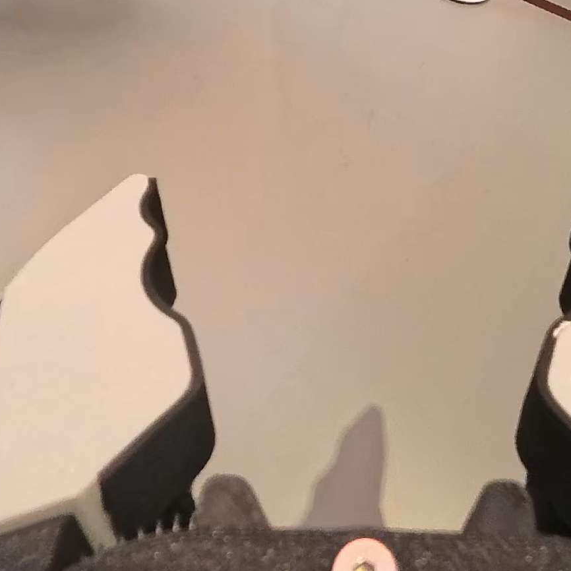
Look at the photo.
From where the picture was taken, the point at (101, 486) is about 6.8 centimetres away.
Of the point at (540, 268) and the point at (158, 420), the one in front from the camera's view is the point at (158, 420).
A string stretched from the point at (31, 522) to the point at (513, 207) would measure 33.4 centimetres.
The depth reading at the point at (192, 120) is 37.2 centimetres.
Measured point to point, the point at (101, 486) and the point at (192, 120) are 33.7 centimetres apart.
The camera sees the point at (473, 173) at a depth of 35.0 centimetres.
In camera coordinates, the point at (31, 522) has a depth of 6.6 centimetres.
